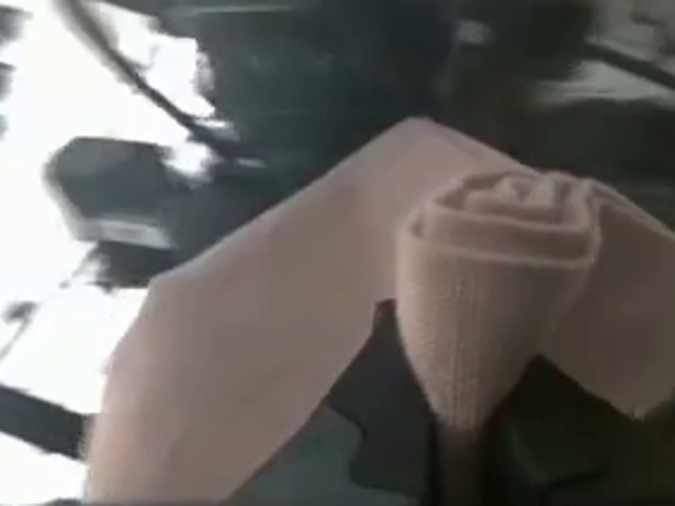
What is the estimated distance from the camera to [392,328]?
90 mm

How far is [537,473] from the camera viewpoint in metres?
0.06

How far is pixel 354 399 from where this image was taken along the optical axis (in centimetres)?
7.3

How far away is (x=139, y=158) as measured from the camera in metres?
0.23

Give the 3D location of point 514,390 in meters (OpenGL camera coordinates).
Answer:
(0.017, -0.013, -0.075)

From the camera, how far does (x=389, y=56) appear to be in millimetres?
202

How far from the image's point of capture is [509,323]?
0.259ft

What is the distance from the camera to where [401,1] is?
196mm

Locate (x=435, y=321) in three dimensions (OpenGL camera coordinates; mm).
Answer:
(10, -7, -81)

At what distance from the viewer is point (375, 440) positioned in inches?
2.56

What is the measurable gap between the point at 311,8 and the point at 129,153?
73 mm

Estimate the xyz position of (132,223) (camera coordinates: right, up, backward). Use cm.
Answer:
(-6.3, 1.0, -23.7)

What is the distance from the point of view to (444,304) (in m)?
0.08
